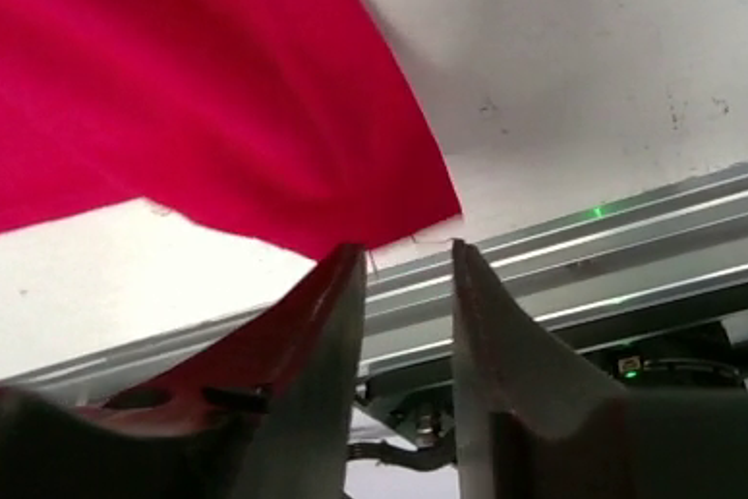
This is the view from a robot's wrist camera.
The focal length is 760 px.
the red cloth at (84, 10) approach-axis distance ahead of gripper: 4 centimetres
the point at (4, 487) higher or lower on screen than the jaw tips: Lower
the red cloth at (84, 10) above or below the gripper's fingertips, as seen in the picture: Above
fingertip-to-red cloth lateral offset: Left by 6 centimetres
